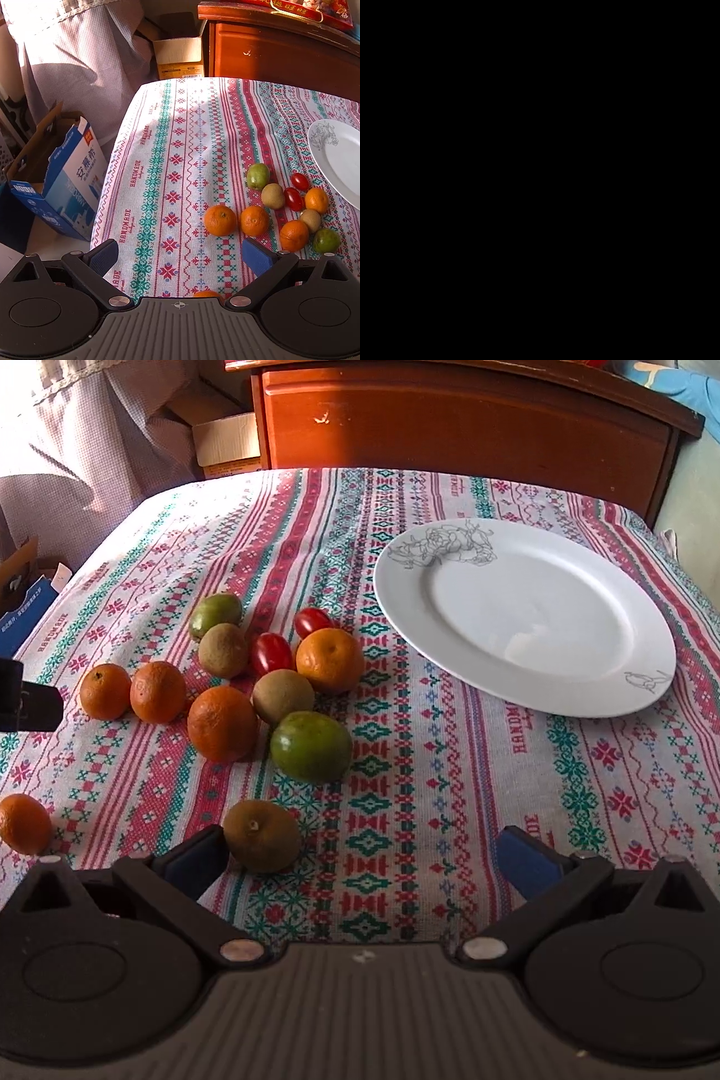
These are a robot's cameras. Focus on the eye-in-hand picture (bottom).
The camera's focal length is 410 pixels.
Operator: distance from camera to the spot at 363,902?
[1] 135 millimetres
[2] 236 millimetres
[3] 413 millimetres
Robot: 1
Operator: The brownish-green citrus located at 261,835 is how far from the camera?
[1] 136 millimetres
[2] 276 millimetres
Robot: 1
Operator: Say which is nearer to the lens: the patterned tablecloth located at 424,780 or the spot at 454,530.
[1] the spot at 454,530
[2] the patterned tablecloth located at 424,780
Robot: 2
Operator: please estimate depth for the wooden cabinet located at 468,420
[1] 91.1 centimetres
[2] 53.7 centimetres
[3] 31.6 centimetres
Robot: 3
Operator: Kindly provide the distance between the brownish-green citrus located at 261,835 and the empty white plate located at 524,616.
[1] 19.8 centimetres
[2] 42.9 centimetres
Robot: 1
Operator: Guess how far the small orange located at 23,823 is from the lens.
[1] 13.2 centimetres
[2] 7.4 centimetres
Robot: 1
